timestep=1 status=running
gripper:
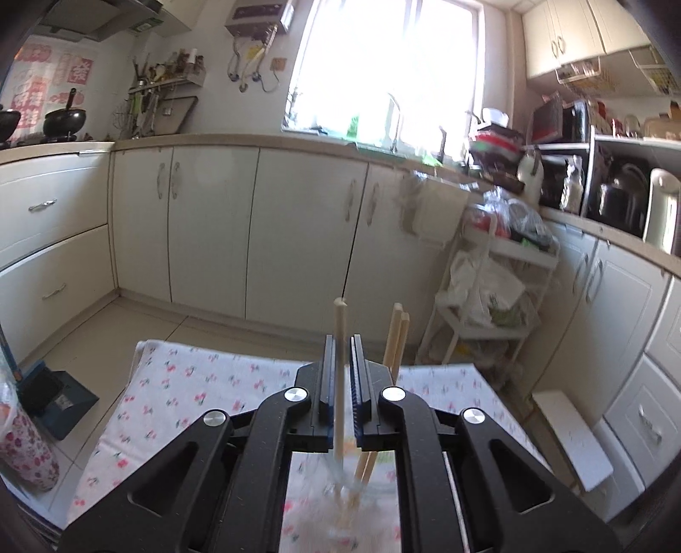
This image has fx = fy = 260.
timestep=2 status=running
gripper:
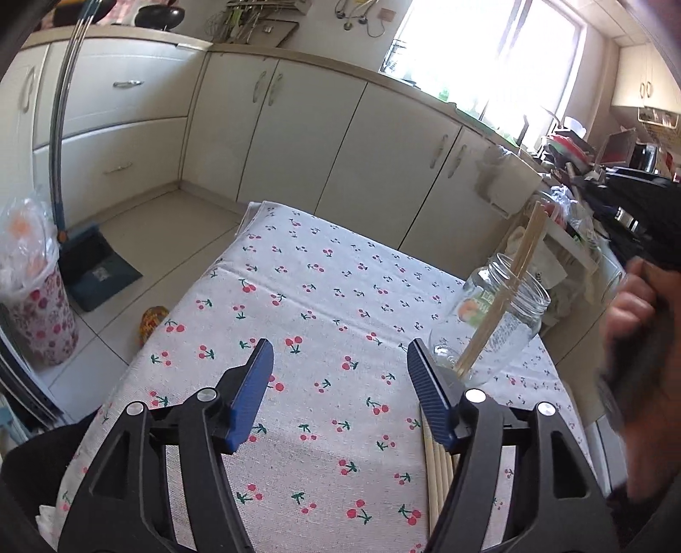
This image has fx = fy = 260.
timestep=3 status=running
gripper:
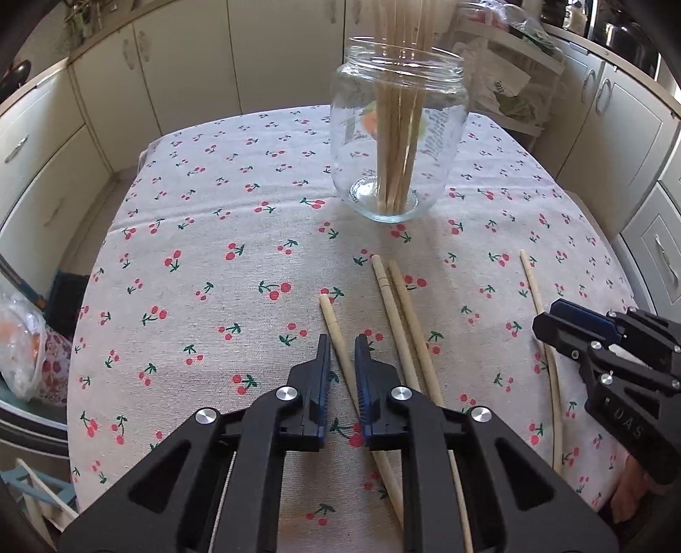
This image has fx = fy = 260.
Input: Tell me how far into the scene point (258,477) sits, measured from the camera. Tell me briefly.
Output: About 4.2 cm from the camera.
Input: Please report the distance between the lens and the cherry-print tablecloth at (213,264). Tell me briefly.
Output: The camera is 15.7 cm from the cherry-print tablecloth at (213,264).
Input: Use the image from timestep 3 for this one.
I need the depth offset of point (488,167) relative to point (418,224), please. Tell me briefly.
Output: Looks like 5.4 cm.
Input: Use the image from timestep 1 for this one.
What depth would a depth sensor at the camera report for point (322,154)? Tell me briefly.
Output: It's roughly 80.3 cm from the lens.
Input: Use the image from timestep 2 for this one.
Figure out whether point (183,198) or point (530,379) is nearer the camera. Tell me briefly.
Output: Point (530,379), I think.
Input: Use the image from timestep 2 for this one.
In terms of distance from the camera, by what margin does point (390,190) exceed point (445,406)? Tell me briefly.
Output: Point (390,190) is 87.2 cm farther back.
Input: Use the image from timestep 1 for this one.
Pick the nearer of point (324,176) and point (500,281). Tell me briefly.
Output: Point (500,281) is closer.
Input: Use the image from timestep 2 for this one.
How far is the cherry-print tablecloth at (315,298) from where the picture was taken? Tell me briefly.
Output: I'd estimate 25.1 cm.
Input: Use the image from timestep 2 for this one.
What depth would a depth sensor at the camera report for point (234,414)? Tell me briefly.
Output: The depth is 6.7 cm.
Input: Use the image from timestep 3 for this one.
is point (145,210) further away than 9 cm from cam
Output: Yes.
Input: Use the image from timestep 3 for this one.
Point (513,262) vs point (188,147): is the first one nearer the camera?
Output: Yes.
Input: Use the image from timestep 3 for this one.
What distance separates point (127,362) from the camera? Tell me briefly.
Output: Maybe 11.4 cm.
